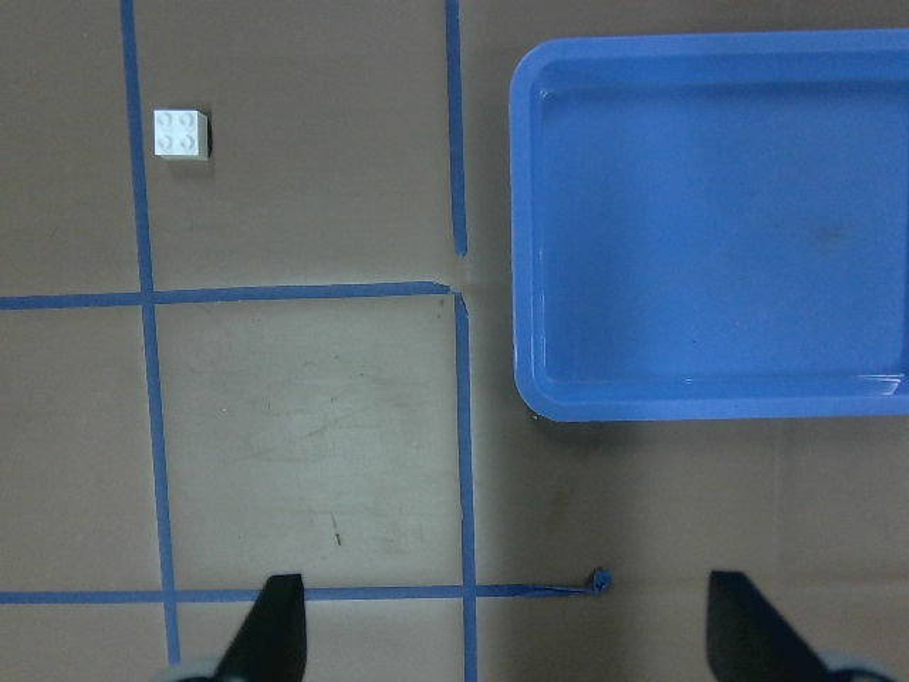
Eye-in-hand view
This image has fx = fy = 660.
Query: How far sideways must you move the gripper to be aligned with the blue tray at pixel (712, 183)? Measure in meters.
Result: Compared with the fingertips, the blue tray at pixel (712, 183) sits off to the side by 0.172 m right.
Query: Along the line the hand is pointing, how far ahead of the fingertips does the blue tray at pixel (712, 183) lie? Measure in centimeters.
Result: In the gripper's forward direction, the gap from the tips to the blue tray at pixel (712, 183) measures 34.4 cm.
